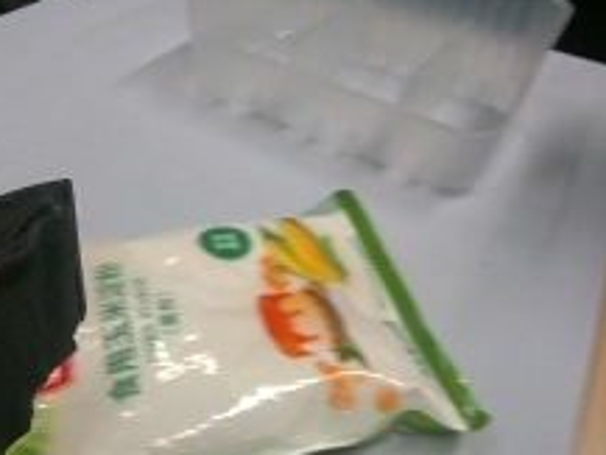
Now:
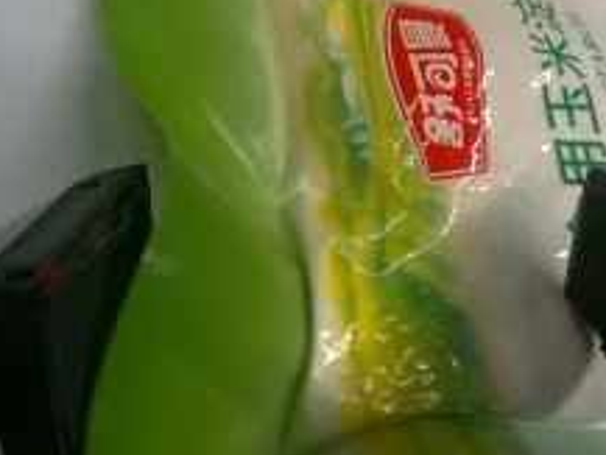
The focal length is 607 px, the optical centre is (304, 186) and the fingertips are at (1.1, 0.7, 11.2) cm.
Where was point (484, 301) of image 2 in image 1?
[57, 445]
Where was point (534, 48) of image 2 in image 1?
[101, 311]
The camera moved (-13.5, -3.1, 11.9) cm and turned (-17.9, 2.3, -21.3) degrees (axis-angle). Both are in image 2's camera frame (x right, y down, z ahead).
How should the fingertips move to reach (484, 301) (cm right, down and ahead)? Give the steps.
Same point in image 1: (57, 445)
Lens distortion: small
Without the rotation = (57, 445) rotated by (17.9, -2.3, 21.3) degrees = (2, 143)
Disparity in x = 2 - 484 = -482 px
Pixels from centre = 2 - 304 = -302 px
Depth = (focal length × move right - pixels from centre × move ahead) / disparity = (607 × (-13.5) - (-302) × 11.9) / (-482) = (-8194.5 - (-3593.8)) / (-482) = -4600.7 / (-482) = 9.5 cm
Right of the camera = (x - centre x) × depth / focal length = (484 - 304) × 9.5 / 607 = 2.8 cm
Down from the camera = (y - centre y) × depth / focal length = (301 - 186) × 9.5 / 607 = 1.8 cm
From the fingertips = (right, down, depth) - fingertips = (2.8, 1.8, 9.5) - (1.1, 0.7, 11.2) = (1.7, 1.1, -1.7) cm
Between the fingers? yes
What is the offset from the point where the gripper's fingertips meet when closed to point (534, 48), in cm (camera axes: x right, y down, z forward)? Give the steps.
Same point in image 1: (101, 311)
Lens distortion: small
Without the rotation = (101, 311) rotated by (17.9, -2.3, 21.3) degrees = (76, 36)
Disparity in x = 76 - 534 = -458 px
Pixels from centre = 76 - 304 = -228 px
Depth = (focal length × move right - pixels from centre × move ahead) / disparity = (607 × (-13.5) - (-228) × 11.9) / (-458) = (-8194.5 - (-2713.2)) / (-458) = -5481.3 / (-458) = 12.0 cm
Right of the camera = (x - centre x) × depth / focal length = (534 - 304) × 12.0 / 607 = 4.5 cm
Down from the camera = (y - centre y) × depth / focal length = (48 - 186) × 12.0 / 607 = -2.7 cm
From the fingertips = (right, down, depth) - fingertips = (4.5, -2.7, 12.0) - (1.1, 0.7, 11.2) = (3.4, -3.4, 0.8) cm
Between the fingers? no
